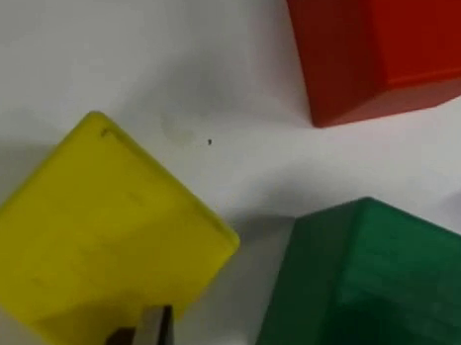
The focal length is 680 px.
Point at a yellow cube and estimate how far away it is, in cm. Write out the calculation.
Location: (101, 243)
Endpoints: (30, 327), (169, 173)
Apparent size = sqrt((169 - 30)^2 + (327 - 173)^2) = 207 px
Real size: about 4.9 cm
Distance = focal length * real size / apparent size = 680 * 4.9 / 207 = 16.1 cm
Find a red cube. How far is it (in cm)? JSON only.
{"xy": [405, 8], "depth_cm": 18.4}
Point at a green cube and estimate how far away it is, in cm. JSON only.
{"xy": [387, 298], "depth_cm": 17.8}
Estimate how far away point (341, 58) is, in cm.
20.0
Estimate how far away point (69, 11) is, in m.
0.21
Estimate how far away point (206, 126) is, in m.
0.22
